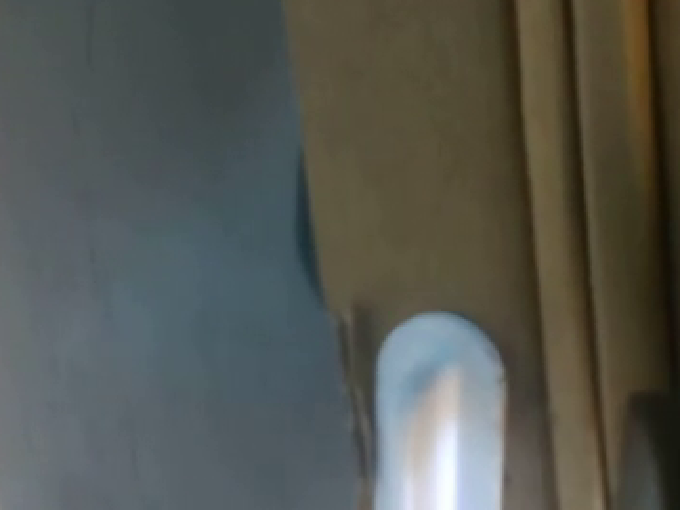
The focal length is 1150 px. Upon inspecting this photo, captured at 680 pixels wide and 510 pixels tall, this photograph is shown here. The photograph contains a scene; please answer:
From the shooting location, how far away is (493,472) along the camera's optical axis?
5.25 inches

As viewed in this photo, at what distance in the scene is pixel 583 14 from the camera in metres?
0.116

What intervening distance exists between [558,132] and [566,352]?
24 mm

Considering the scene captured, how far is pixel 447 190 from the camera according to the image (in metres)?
0.129

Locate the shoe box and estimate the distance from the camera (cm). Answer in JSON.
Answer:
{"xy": [402, 79], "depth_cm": 12.8}

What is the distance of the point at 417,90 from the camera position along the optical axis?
5.01 inches

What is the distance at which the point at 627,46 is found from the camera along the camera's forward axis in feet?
0.377

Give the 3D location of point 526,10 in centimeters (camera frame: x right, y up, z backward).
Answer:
(1.9, 2.5, -12.0)

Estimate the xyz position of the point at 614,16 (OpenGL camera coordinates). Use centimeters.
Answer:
(2.7, 2.4, -11.5)

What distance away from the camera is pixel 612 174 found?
11.9cm

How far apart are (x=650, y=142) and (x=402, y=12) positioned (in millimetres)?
30

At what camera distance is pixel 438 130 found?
0.127 meters

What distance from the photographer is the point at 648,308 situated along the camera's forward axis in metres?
0.121

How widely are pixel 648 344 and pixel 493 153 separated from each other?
2.6 cm
